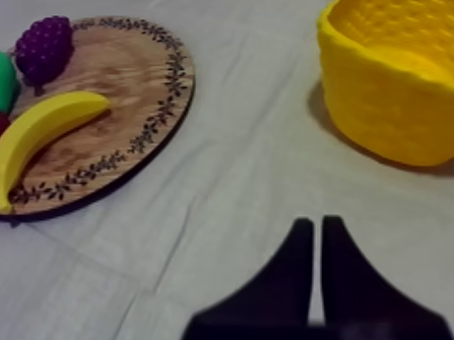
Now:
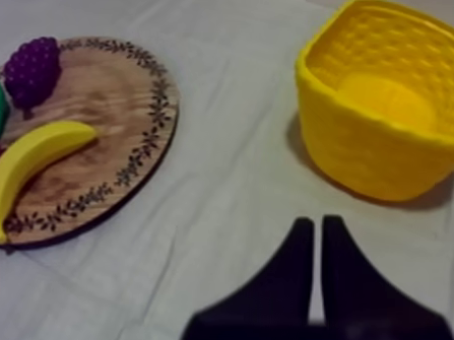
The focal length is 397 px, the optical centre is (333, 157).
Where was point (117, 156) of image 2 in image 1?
[131, 125]
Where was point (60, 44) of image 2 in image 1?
[73, 24]
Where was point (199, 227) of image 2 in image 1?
[217, 194]
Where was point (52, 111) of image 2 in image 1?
[64, 86]
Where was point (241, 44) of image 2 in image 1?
[258, 20]
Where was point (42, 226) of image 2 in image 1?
[49, 196]
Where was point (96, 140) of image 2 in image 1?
[109, 111]
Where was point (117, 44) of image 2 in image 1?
[131, 22]
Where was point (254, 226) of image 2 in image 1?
[276, 192]
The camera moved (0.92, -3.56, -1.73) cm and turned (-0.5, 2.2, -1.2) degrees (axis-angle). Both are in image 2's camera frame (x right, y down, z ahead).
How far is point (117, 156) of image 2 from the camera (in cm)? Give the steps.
In image 1: (131, 125)
Lens distortion: too large to triangulate
Estimated depth ≈ 33.9 cm
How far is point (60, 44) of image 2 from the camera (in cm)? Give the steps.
In image 1: (73, 24)
Lens distortion: too large to triangulate
Estimated depth ≈ 42.1 cm
